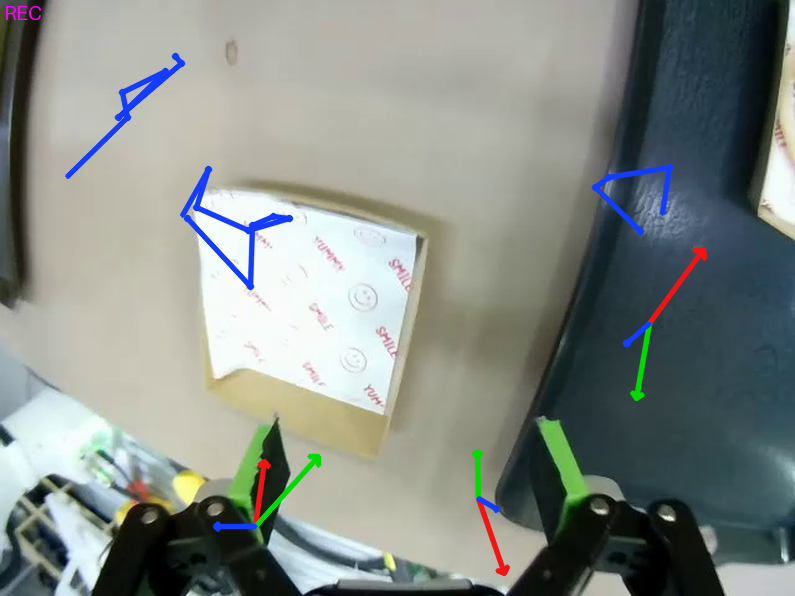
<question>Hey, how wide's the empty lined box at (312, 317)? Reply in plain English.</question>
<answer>It measures about 13.3 centimeters.</answer>
